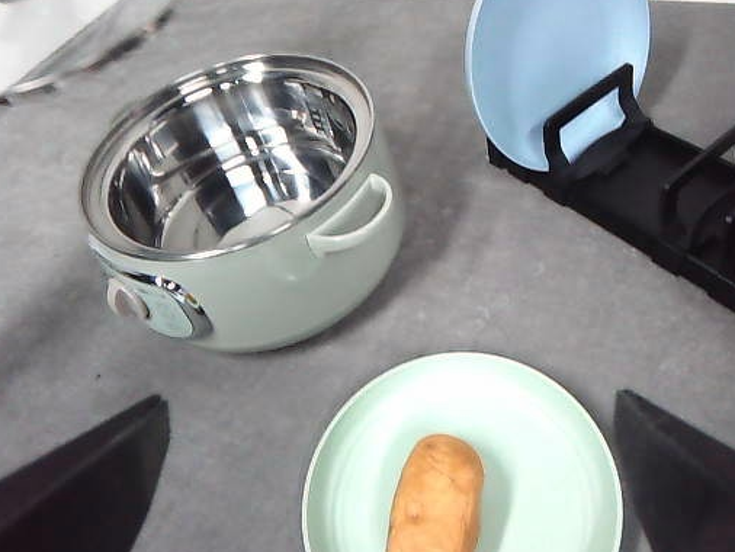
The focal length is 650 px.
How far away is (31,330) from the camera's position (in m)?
0.626

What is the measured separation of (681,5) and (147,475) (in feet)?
2.616

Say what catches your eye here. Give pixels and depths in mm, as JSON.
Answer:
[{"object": "sage-green steamer", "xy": [263, 259], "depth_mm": 447}, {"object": "oval orange-brown potato", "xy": [435, 512], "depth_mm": 384}, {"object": "pale mint-green plate", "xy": [552, 462], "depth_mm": 431}]

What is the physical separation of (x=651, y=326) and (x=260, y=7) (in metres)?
0.718

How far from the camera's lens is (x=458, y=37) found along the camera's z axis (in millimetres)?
784

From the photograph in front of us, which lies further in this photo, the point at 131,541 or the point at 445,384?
the point at 445,384

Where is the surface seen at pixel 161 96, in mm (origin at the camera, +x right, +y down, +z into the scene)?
(-178, -156, 575)

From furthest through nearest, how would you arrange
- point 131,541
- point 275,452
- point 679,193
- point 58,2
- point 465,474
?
1. point 679,193
2. point 275,452
3. point 58,2
4. point 465,474
5. point 131,541

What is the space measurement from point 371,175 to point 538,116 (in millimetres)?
190

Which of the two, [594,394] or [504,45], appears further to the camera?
[504,45]

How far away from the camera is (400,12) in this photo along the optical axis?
2.784 ft

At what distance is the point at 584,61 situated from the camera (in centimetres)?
57.9

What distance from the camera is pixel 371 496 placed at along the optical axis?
0.445 metres

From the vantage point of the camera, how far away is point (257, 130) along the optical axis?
60.4 cm

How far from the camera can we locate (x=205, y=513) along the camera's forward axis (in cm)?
47.3

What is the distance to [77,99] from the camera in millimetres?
883

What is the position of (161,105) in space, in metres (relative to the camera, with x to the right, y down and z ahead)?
(-0.178, -0.149, 0.576)

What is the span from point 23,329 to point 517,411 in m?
0.461
